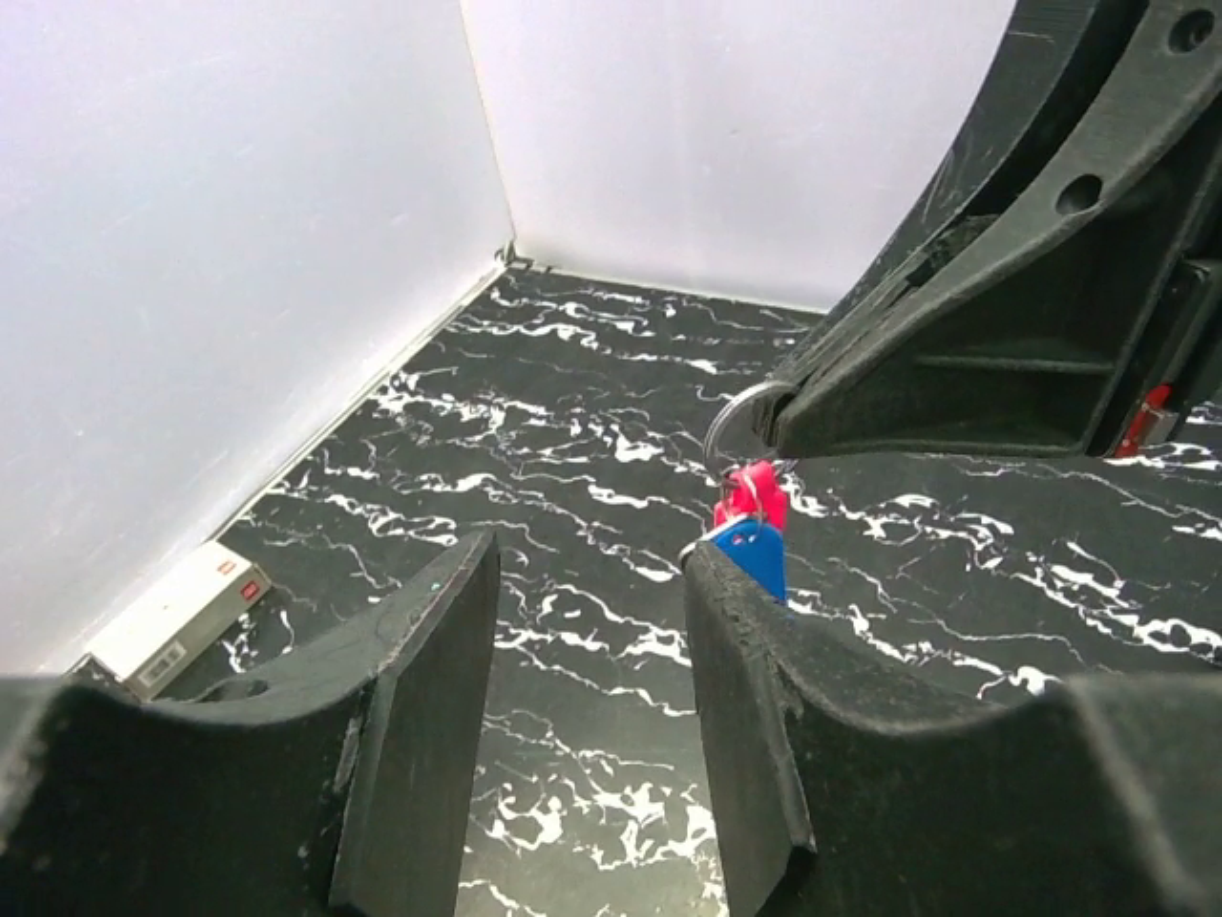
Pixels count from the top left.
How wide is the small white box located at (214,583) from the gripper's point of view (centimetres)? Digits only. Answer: 6
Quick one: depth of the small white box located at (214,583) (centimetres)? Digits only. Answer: 55
